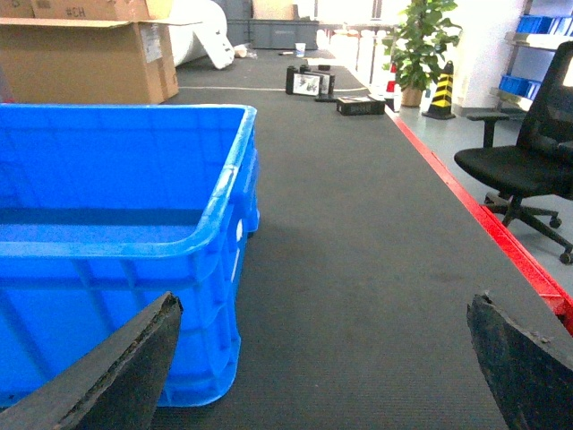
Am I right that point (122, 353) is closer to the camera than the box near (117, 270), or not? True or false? True.
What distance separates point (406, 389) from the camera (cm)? Roughly 31.9 centimetres.
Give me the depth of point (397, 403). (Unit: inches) 12.1 inches, roughly.
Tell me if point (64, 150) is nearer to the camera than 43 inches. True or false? True.
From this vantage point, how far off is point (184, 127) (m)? The camera is 0.476 metres from point (184, 127).
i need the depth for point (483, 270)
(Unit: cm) Maybe 46.7 centimetres.
